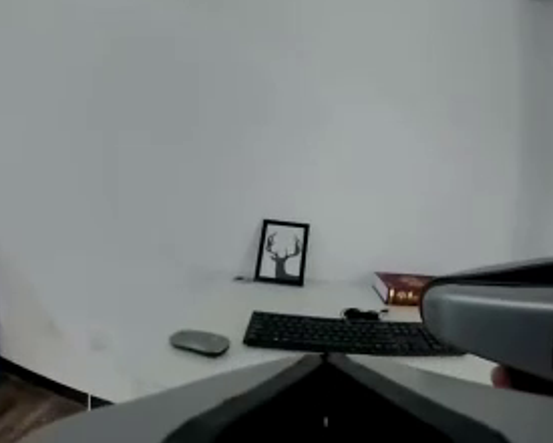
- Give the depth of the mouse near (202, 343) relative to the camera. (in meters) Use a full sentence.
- The mouse near (202, 343) has a depth from the camera of 0.507 meters.
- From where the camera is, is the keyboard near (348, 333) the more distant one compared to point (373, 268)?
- No.
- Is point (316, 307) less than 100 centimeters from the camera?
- Yes.
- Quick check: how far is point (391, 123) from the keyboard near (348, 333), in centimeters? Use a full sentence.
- From point (391, 123) to the keyboard near (348, 333) it is 67.8 centimeters.
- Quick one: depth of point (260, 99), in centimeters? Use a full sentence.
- The camera sees point (260, 99) at a depth of 95.8 centimeters.
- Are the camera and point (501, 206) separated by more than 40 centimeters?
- Yes.
